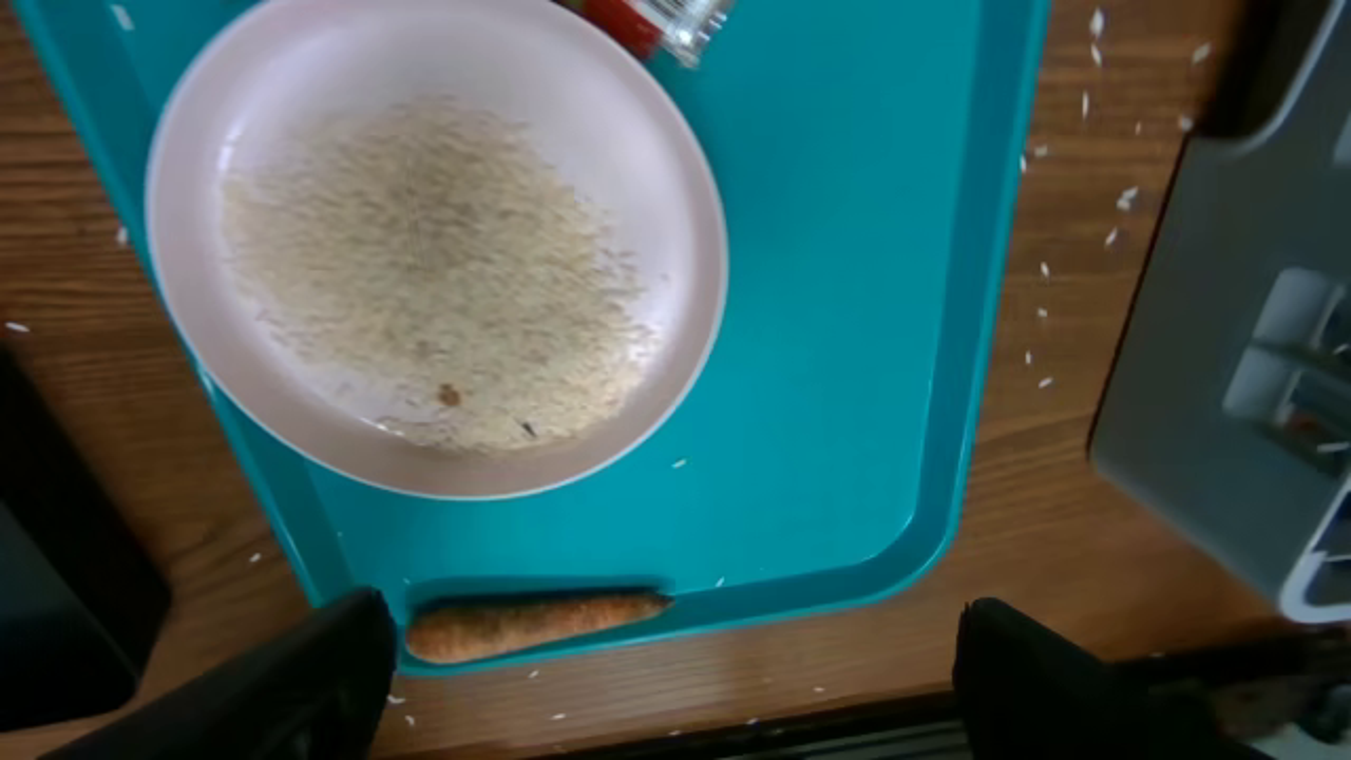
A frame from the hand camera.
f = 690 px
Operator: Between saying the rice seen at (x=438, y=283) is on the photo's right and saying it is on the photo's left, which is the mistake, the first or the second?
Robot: the first
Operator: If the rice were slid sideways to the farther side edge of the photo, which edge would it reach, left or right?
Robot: right
